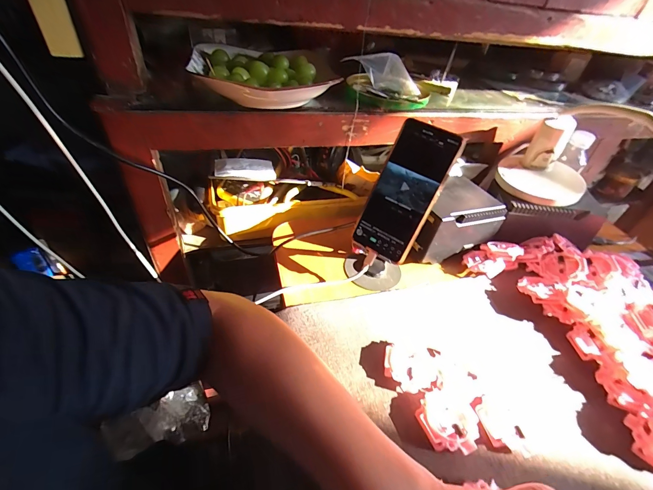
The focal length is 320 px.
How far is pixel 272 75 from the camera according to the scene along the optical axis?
16.55 inches

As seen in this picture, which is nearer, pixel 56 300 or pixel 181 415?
pixel 56 300

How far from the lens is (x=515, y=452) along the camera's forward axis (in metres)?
0.290

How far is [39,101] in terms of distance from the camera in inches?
13.10

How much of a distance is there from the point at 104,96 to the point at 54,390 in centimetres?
32.8

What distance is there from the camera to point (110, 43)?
0.334m

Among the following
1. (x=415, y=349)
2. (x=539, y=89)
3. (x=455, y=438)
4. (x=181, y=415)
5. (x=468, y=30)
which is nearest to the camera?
(x=455, y=438)

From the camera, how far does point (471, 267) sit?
1.546 feet

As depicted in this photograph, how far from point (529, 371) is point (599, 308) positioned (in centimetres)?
13.9

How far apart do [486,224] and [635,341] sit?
0.730 feet

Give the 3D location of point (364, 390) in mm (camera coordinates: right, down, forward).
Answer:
(38, 149, 324)

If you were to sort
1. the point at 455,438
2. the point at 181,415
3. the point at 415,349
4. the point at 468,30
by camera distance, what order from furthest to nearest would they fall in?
the point at 181,415
the point at 468,30
the point at 415,349
the point at 455,438

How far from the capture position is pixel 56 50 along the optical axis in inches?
13.02

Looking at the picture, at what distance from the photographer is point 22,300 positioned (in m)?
0.191

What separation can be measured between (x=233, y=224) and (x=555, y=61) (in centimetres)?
76.3

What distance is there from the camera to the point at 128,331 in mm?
217

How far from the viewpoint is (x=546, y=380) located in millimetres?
354

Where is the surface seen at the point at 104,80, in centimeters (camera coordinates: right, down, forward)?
(-25.3, -18.8, 36.1)

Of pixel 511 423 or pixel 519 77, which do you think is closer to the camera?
pixel 511 423

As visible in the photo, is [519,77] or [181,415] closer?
[519,77]

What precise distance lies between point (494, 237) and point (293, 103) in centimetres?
37.3

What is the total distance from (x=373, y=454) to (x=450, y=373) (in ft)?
0.524

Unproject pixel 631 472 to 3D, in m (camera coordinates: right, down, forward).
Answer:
(0.284, 0.212, 0.295)
